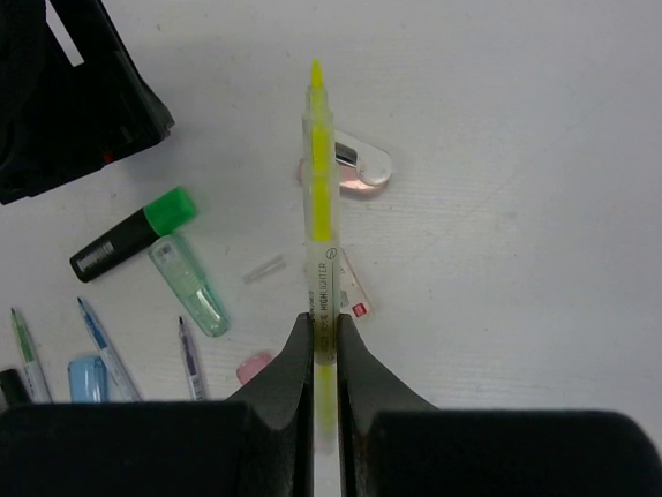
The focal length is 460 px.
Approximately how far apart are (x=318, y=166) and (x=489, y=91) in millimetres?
270

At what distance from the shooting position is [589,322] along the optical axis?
323 millimetres

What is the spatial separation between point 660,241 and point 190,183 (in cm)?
34.9

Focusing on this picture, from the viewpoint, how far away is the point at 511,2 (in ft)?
1.116

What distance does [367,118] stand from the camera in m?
0.344

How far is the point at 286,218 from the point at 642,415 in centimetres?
29.4

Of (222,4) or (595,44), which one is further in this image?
(222,4)

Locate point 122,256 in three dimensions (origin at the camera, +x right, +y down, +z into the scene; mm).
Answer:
(-158, 6, 342)

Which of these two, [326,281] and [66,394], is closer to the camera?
[326,281]

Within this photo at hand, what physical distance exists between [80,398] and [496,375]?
312 mm

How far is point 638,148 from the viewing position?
327 mm

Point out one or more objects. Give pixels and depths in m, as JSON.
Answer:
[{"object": "yellow stick", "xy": [320, 185], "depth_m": 0.119}]

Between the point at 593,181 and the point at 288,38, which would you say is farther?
the point at 288,38

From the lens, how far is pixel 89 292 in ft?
1.164

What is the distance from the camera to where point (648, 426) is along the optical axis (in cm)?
31.6

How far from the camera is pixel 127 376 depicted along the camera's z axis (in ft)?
1.142

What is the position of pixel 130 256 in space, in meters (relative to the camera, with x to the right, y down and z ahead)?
(-0.153, 0.006, 0.346)

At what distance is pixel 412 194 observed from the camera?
0.338 m
